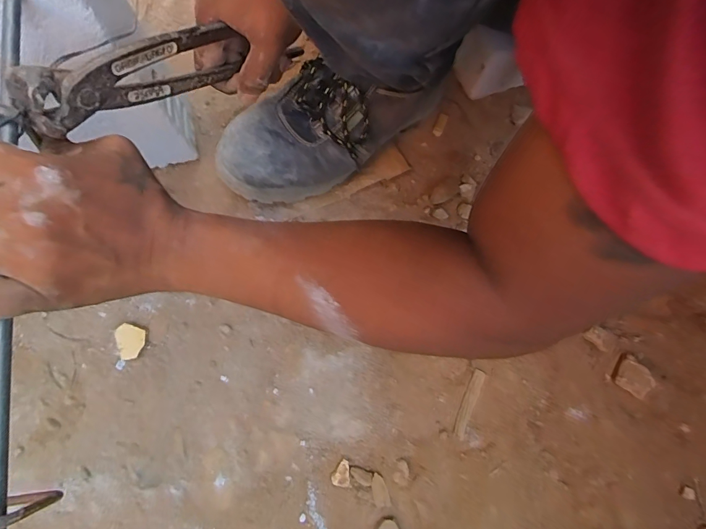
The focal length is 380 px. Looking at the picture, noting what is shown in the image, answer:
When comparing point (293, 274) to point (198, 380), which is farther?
point (198, 380)

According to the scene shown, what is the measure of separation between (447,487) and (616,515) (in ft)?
0.50

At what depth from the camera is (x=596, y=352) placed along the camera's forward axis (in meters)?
0.40

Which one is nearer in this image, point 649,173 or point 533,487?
point 649,173

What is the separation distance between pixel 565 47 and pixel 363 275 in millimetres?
121

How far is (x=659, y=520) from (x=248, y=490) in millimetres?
375

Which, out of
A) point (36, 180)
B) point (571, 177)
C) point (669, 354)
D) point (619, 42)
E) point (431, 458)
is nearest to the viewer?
point (619, 42)

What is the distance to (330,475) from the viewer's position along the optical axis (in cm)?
34.0

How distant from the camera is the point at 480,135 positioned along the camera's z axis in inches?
17.34

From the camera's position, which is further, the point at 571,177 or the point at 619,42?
the point at 571,177

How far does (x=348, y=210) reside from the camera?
0.41m

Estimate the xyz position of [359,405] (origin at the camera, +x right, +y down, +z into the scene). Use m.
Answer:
(0.006, 0.130, 0.348)

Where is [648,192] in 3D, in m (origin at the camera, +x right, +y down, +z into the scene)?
(0.086, -0.021, 0.111)

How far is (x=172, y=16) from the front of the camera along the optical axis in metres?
0.46

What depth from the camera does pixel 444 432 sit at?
1.133 feet

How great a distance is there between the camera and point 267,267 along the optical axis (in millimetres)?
208

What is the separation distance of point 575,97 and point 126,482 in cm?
44.2

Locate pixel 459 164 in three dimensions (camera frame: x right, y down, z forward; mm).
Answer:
(121, -113, 428)

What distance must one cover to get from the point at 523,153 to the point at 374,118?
0.24m

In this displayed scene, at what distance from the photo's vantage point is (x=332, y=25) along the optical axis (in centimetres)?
16.7

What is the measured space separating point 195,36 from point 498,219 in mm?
244

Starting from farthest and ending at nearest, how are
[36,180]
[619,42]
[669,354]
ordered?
[669,354], [36,180], [619,42]

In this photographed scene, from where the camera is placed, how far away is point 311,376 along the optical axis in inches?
13.79
